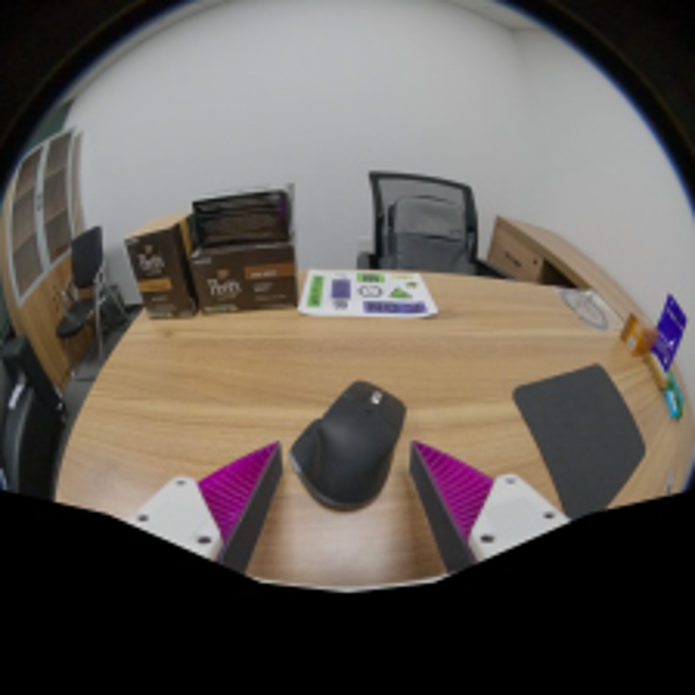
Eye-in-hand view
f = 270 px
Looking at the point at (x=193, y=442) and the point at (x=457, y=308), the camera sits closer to the point at (x=193, y=442).
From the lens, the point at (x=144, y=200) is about one hundred sixteen centimetres away.
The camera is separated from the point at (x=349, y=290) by forty-three centimetres.
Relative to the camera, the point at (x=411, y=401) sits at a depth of twenty-seven centimetres.
